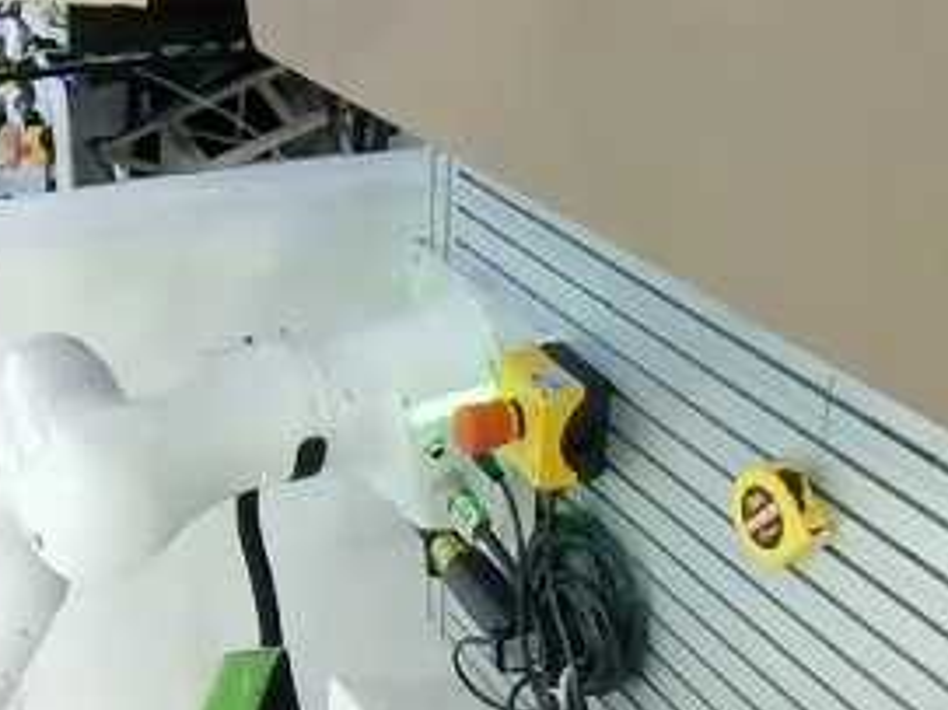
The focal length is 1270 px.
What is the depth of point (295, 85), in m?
3.50
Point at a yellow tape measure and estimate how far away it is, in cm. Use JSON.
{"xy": [781, 519], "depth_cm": 73.2}
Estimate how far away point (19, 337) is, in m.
1.83
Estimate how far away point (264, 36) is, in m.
1.01
